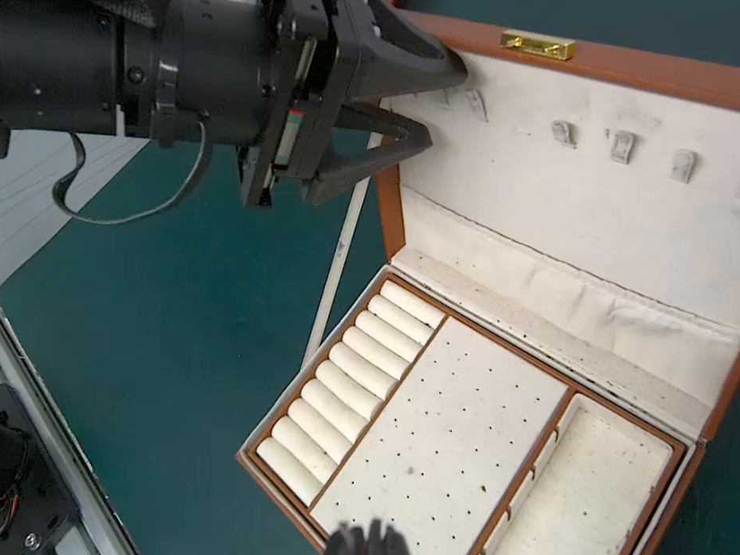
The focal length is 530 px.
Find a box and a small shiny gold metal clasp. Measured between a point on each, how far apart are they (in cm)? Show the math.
Box: at (504, 408), depth ≈ 32.5 cm
Small shiny gold metal clasp: at (525, 43), depth ≈ 24.6 cm
Difference in the image plane ≈ 17.8 cm
Depth difference = 32.5 - 24.6 = 7.9 cm
Straight-line distance = sqrt(difference in the image plane^2 + depth difference^2) = sqrt(17.8^2 + 7.9^2) = 19.5 cm
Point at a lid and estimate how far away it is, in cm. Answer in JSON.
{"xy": [609, 201], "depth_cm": 26.9}
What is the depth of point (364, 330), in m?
0.390
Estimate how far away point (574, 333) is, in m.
0.335
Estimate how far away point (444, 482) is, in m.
0.313
